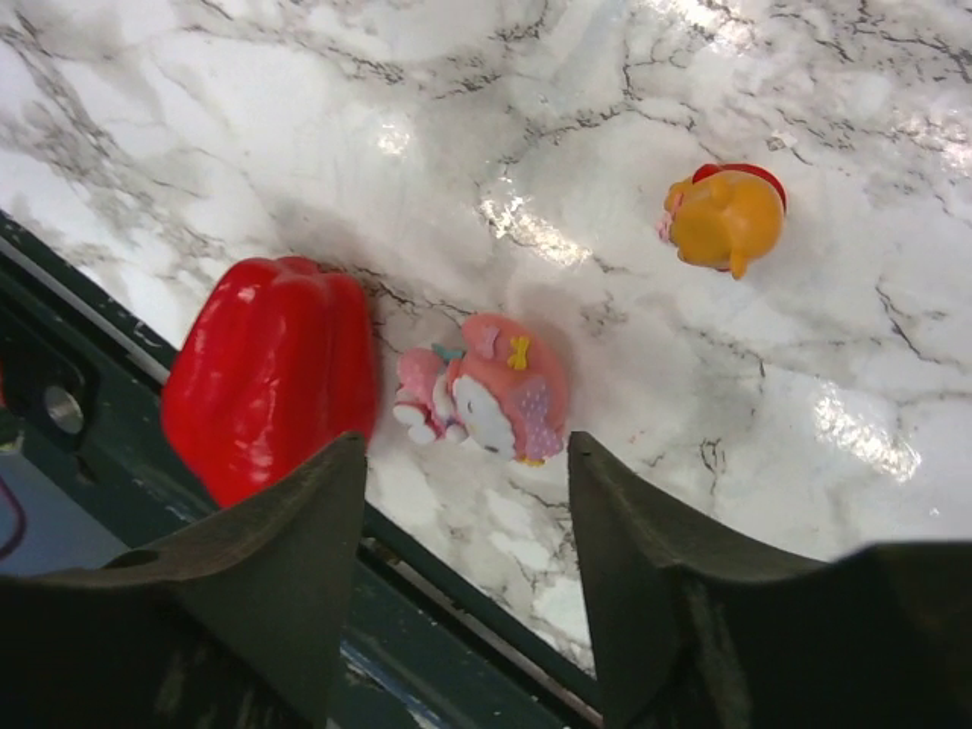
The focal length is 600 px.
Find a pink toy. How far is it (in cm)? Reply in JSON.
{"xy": [497, 394], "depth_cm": 19.2}
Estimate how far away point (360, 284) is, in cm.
23.0
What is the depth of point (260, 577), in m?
0.082
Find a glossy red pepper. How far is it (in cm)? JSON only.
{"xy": [275, 371], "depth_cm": 20.0}
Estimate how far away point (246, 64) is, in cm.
22.7
